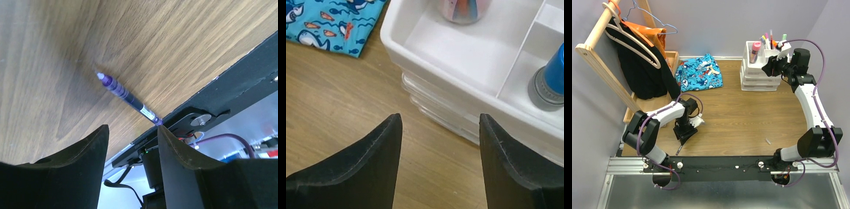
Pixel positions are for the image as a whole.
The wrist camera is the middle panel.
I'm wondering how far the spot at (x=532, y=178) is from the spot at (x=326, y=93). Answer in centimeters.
43.5 centimeters.

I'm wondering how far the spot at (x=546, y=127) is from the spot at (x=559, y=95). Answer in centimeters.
2.4 centimeters.

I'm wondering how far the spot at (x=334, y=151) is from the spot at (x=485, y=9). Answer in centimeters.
31.5 centimeters.

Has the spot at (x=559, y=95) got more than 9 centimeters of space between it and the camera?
Yes.

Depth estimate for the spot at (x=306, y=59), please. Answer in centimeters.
48.3 centimeters.

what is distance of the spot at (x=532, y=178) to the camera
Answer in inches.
2.7 inches.

